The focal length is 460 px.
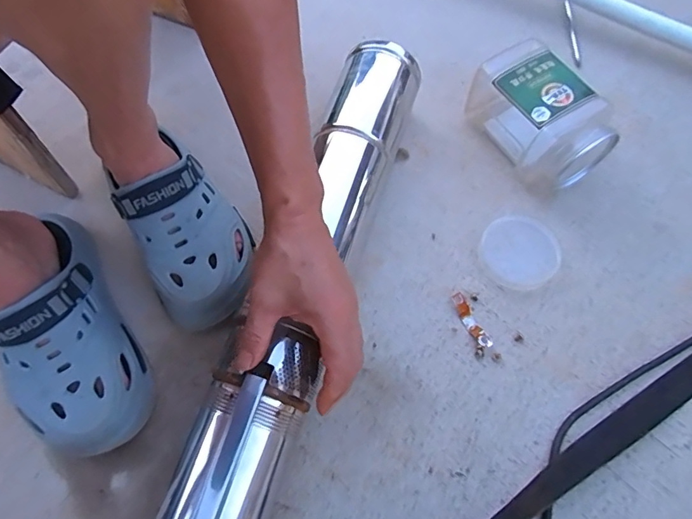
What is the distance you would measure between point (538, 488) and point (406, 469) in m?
0.12

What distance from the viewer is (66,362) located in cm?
40.0

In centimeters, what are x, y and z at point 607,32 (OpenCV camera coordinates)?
(34.8, -30.2, 63.1)

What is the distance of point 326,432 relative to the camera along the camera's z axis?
0.43 m

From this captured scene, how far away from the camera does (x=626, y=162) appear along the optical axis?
55.5 cm

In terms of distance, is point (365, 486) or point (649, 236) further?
point (649, 236)

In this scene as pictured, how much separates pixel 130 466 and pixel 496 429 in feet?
1.12

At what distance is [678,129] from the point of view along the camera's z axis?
1.890ft

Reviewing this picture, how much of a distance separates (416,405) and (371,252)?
16.6cm

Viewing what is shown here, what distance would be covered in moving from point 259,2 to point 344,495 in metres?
0.39

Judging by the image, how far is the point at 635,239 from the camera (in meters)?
0.52

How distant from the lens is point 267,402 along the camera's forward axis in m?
0.36

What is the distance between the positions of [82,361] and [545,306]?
448mm

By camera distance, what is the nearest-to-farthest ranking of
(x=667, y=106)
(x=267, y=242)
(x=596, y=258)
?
(x=267, y=242) → (x=596, y=258) → (x=667, y=106)

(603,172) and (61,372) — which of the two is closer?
(61,372)

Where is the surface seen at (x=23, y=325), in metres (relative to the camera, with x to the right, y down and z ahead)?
(-0.270, 0.055, 0.378)

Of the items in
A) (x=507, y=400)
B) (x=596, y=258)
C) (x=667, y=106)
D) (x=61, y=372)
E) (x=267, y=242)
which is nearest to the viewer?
(x=267, y=242)

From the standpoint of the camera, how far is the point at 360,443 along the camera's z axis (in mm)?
432

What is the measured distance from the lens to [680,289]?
495 millimetres

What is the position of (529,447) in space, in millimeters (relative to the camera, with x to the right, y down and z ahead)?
(168, 173, 432)

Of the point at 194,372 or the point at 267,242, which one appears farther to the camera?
the point at 194,372

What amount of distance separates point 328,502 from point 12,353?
31.1cm

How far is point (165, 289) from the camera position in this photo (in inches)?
17.52
